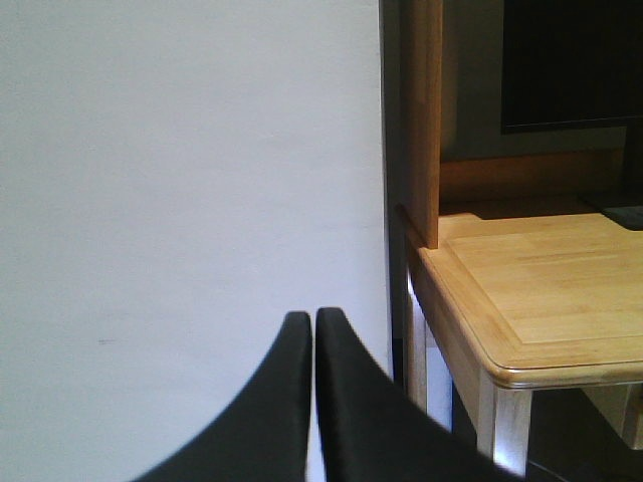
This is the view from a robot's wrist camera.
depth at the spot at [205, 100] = 0.71 m
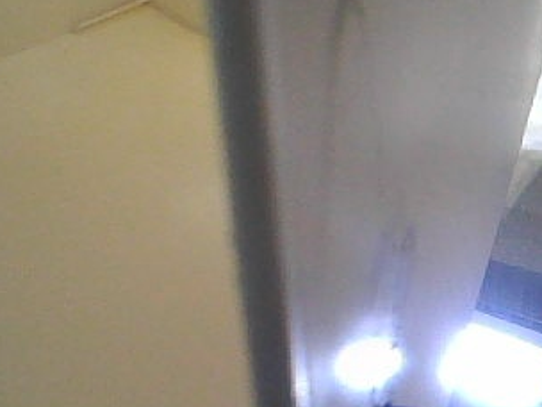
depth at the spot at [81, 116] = 0.41 m
